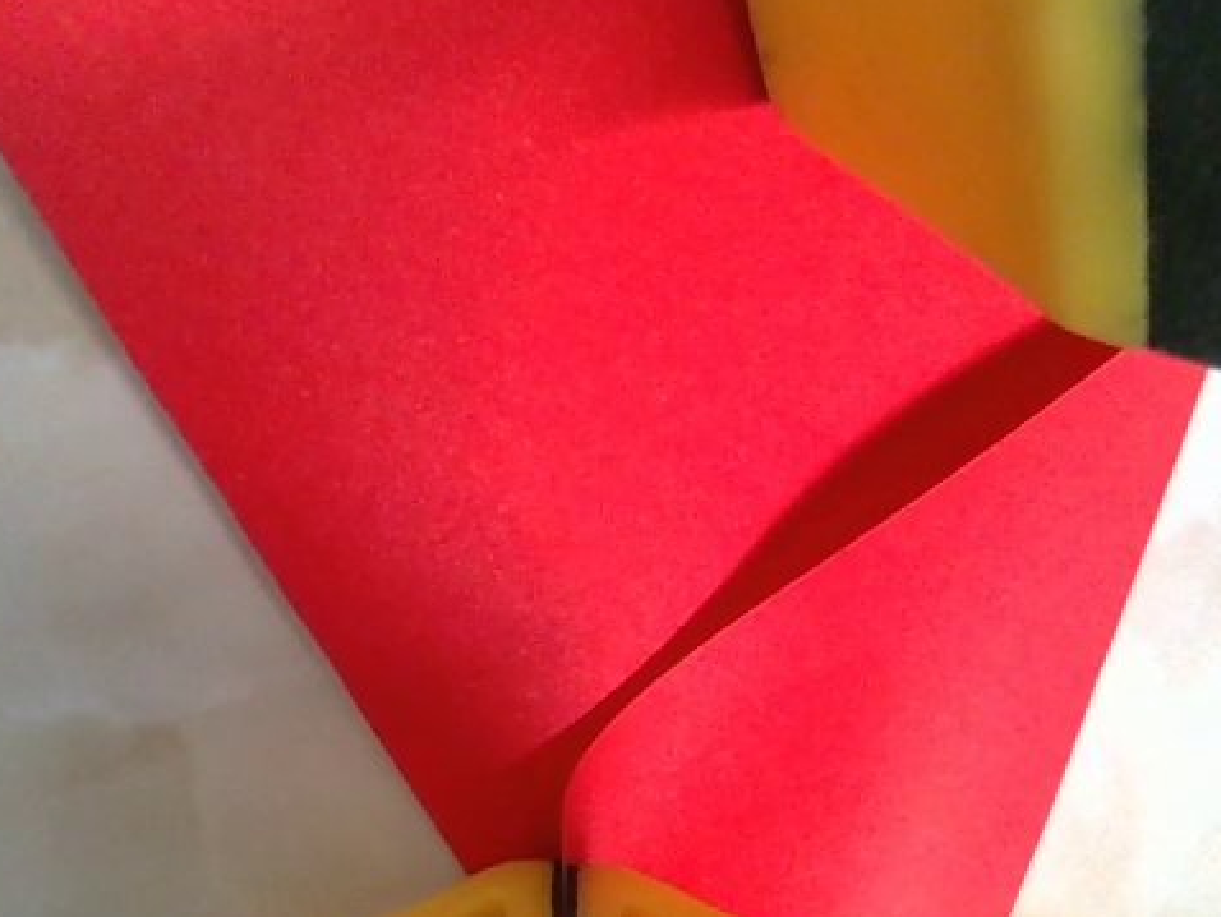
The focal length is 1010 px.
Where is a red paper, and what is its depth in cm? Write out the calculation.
Location: (509, 320)
Opposite edges: (173, 415), (745, 40)
Span in pixels = √((745 − 173)² + (415 − 40)²) = 684 px
Physical span ≈ 5.4 cm
Depth = focal length × physical span / span in pixels = 1010 × 5.4 / 684 = 8.0 cm
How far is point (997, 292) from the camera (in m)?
0.097
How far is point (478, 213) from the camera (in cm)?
7.8
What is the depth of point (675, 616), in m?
0.093
